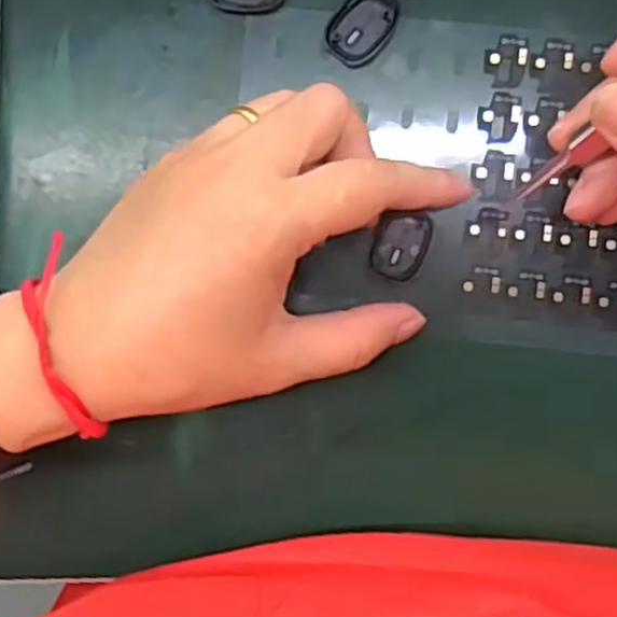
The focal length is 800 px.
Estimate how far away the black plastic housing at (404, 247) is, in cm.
28.2
